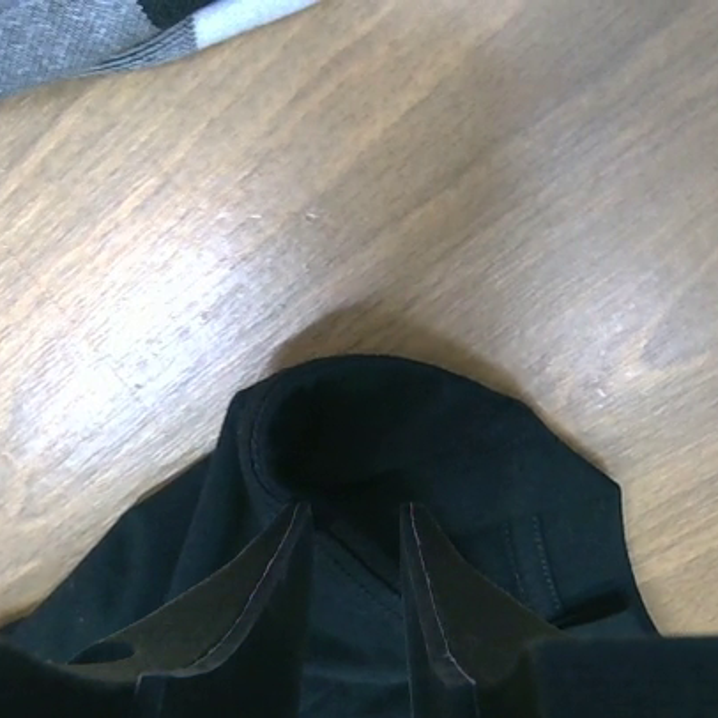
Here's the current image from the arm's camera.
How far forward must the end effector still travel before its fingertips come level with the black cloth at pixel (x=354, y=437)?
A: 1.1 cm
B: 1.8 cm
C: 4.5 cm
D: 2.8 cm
D
